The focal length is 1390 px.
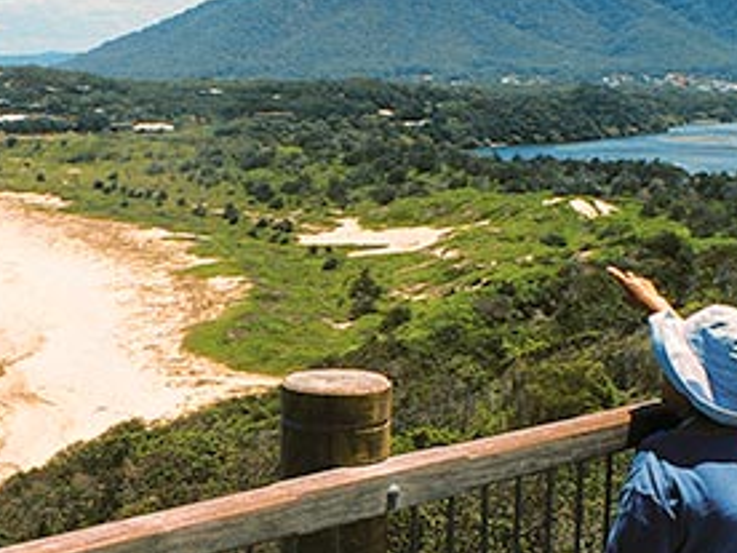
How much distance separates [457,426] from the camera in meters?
20.1

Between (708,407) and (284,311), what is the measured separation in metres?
36.1

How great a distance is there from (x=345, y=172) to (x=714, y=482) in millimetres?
74922

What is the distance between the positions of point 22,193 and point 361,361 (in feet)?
156

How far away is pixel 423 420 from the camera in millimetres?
21297

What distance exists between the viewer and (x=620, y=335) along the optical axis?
1063 inches

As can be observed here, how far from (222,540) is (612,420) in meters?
1.21

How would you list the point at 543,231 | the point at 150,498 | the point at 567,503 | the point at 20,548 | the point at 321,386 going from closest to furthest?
the point at 20,548, the point at 321,386, the point at 567,503, the point at 150,498, the point at 543,231

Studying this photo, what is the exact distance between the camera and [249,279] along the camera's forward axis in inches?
1767

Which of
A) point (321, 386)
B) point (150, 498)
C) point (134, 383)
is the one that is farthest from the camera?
point (134, 383)

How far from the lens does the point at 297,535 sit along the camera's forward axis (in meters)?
2.66

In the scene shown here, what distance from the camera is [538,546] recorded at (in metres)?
10.4

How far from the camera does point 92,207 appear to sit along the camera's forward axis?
65925 mm

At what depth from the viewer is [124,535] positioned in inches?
91.5

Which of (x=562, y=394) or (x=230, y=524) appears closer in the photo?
(x=230, y=524)

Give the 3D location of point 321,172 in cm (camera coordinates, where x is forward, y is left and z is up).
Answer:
(7914, 270, 584)

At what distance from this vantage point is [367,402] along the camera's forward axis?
8.98ft

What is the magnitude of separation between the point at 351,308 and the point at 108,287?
8.45 metres

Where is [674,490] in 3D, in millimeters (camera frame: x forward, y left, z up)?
(2790, -604, -426)

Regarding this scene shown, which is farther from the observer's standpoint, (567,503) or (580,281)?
(580,281)

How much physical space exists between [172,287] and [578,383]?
2595 centimetres

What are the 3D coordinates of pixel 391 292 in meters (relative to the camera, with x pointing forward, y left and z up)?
(42.54, -0.66, -0.51)

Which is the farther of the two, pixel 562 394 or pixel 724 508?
pixel 562 394
